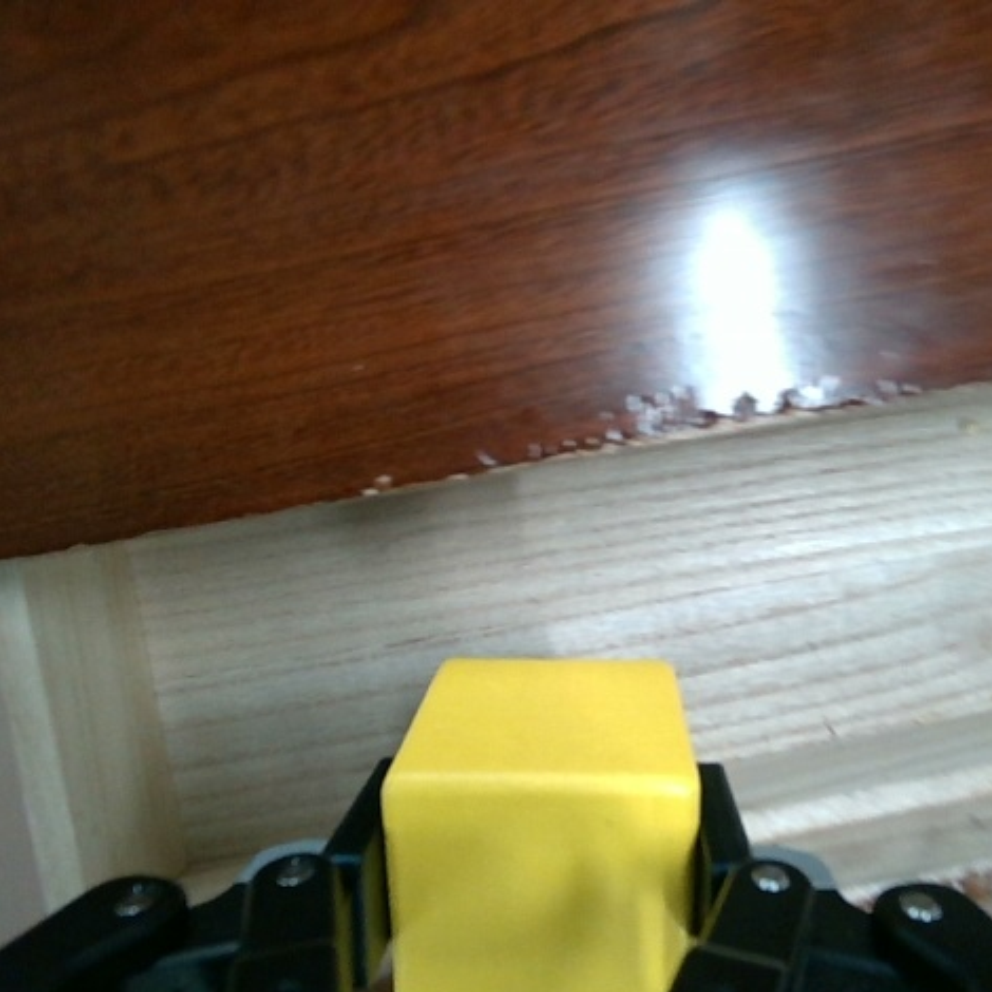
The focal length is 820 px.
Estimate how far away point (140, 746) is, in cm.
22.9
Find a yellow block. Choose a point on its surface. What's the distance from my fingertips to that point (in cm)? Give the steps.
Where the fingertips would meet: at (557, 807), depth ≈ 16.4 cm
Yellow block: at (543, 781), depth ≈ 12.8 cm
Forward = object depth - fingertip depth = 12.8 - 16.4 = -3.6 cm
Right of the fingertips ≈ 0.0 cm
Down from the fingertips ≈ -1.7 cm
Distance = sqrt(forward^2 + right^2 + down^2) = sqrt((-3.6)^2 + 0.0^2 + (-1.7)^2) = 4.0 cm
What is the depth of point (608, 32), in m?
0.16
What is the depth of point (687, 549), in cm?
25.2
